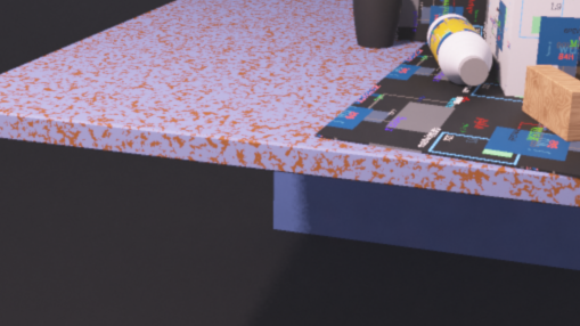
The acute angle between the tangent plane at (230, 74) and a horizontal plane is 0 degrees.
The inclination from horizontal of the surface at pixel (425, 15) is 90 degrees.
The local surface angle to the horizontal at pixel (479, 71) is 90 degrees.
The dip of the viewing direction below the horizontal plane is 21 degrees.
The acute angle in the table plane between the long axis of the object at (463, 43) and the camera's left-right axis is 88 degrees.
